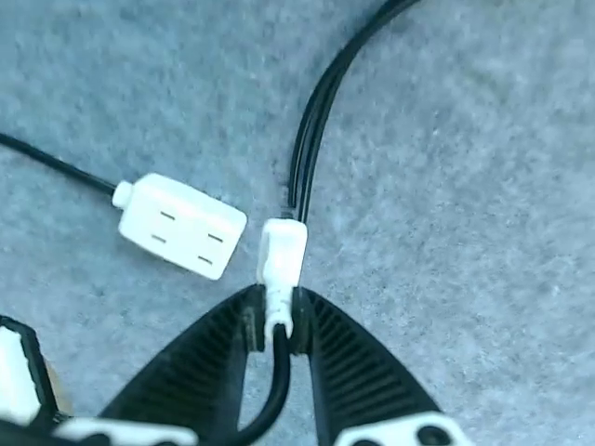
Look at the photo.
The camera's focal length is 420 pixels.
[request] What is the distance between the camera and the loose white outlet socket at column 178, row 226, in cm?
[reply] 18.3 centimetres.
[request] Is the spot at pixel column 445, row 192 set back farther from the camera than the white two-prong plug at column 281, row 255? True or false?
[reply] True.
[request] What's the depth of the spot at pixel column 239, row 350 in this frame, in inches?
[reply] 4.3 inches.
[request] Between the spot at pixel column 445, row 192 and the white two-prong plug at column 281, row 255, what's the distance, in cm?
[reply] 9.5 centimetres.
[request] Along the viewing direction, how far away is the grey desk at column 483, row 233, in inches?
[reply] 7.9 inches.
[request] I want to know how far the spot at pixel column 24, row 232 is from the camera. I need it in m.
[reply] 0.202 metres.
